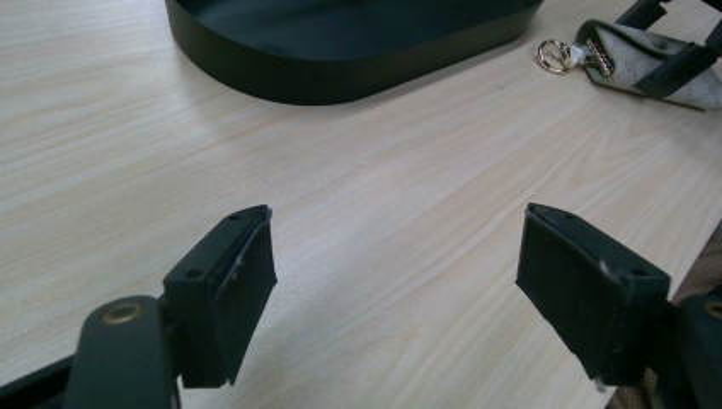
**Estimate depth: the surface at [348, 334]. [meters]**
About 0.141 m.

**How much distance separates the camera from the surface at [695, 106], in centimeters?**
About 28.5 cm.

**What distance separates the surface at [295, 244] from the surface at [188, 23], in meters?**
About 0.121 m.

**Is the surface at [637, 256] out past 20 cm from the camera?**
Nope.

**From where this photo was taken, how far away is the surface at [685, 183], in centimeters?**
About 23.6 cm.

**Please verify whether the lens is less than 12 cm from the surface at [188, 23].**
Nope.

